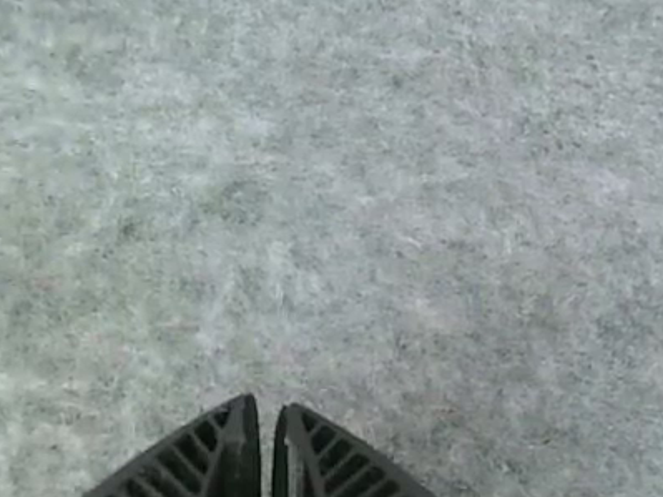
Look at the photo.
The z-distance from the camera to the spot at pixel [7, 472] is 15.9 cm.
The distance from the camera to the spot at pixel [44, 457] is 16.1 cm.
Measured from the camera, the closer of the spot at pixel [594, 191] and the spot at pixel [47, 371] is the spot at pixel [47, 371].
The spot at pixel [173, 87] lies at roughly 21.3 cm from the camera.
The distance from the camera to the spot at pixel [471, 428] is 18.2 cm.
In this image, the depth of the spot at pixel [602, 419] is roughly 18.9 cm.
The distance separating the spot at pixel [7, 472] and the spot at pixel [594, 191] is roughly 17.0 cm.
